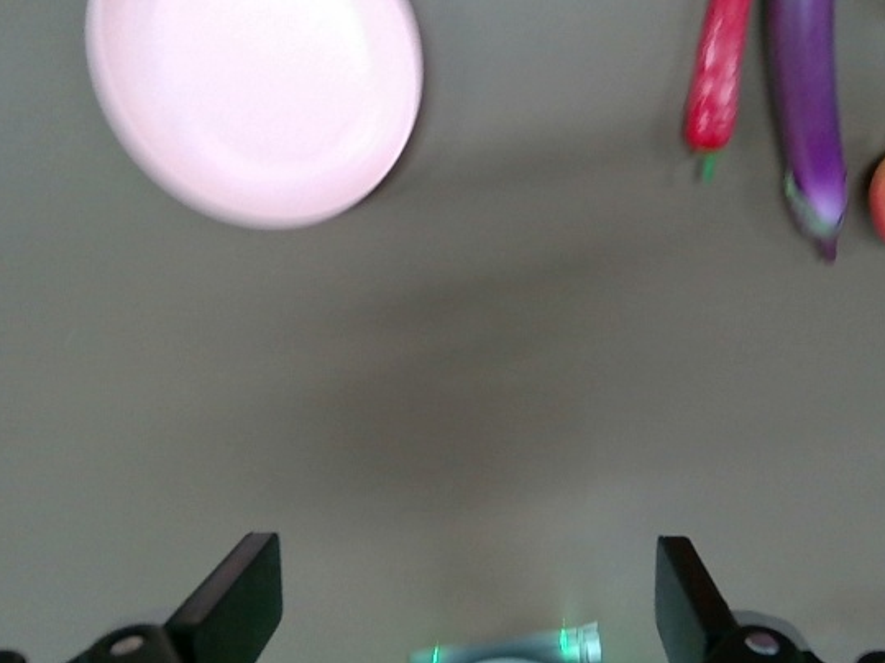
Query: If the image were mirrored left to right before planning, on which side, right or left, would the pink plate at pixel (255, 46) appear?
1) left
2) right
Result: 2)
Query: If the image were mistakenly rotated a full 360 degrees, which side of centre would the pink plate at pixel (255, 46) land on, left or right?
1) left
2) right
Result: 1)
